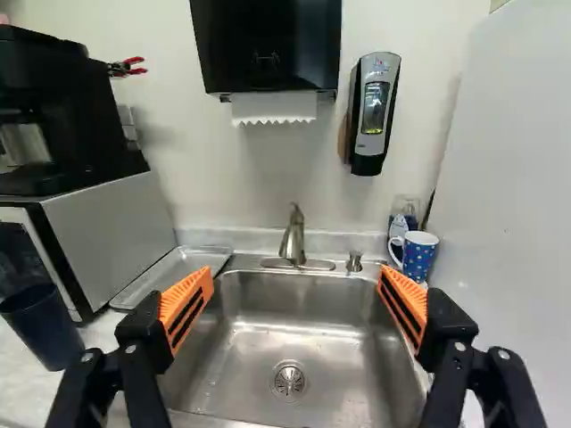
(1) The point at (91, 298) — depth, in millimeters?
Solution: About 510mm
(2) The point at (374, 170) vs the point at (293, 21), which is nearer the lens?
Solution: The point at (293, 21)
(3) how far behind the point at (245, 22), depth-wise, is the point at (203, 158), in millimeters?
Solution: About 346mm
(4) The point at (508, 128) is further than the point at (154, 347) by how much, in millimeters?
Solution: About 274mm
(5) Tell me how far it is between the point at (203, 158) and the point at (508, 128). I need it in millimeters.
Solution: About 805mm
